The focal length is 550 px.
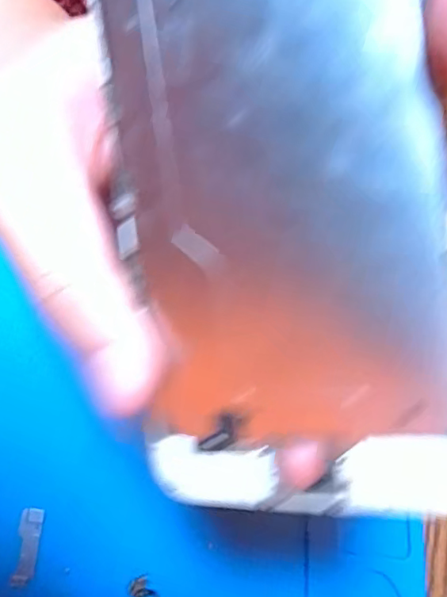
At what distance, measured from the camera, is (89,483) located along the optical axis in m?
0.204

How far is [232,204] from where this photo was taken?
0.111 m

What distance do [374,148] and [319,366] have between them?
0.137 feet

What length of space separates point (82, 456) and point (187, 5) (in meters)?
0.161

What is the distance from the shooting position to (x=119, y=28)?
0.361 feet

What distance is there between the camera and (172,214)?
0.113 m

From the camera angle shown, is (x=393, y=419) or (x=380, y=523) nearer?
(x=393, y=419)

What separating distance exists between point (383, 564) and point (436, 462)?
0.123 m

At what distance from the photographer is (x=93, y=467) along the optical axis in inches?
8.09

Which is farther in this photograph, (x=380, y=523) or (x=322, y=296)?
(x=380, y=523)

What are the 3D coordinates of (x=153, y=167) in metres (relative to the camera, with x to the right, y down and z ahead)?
(-0.015, -0.027, 0.113)

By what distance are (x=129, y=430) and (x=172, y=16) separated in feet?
0.490

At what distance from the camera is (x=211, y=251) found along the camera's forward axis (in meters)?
0.113

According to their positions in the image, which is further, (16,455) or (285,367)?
(16,455)

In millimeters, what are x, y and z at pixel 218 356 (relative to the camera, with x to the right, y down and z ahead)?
(-2, 12, 114)

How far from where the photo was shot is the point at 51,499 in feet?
0.661

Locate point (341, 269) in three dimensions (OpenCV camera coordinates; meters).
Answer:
(0.022, -0.006, 0.108)

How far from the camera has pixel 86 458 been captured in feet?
0.677

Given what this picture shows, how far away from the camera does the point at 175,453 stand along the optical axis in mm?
122

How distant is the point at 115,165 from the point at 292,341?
2.06 inches

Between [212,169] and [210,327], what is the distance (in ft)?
0.105
